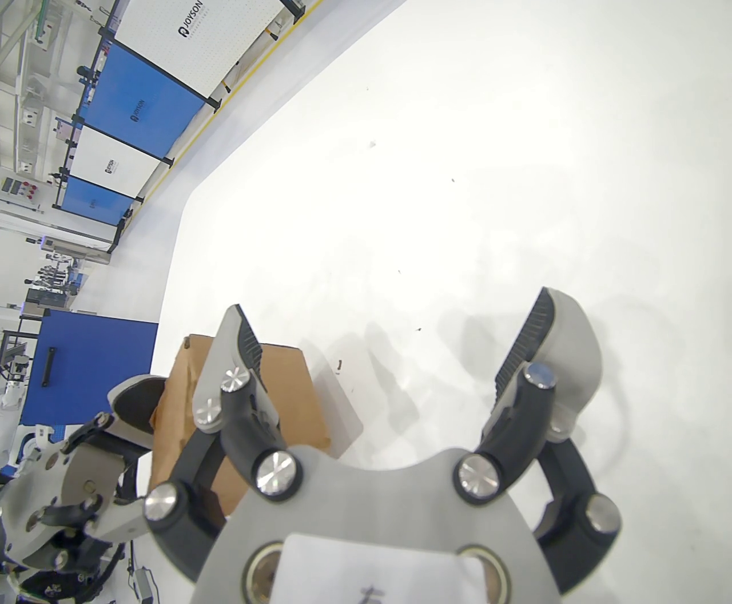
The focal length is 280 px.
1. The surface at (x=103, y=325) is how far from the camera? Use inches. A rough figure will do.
40
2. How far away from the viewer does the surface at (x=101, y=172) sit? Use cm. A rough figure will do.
350
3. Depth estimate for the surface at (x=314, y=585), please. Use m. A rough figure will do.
0.04
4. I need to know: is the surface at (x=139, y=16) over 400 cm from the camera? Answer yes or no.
no
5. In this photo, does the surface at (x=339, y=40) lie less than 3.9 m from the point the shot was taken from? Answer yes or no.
yes
